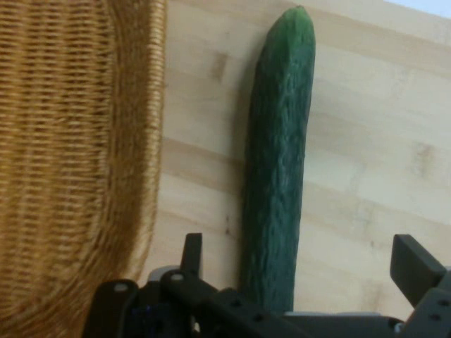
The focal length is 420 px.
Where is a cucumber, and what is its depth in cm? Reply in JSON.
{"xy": [280, 98], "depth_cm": 26.4}
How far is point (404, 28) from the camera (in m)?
0.300
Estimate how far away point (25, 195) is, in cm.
28.4
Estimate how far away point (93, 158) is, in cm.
28.8
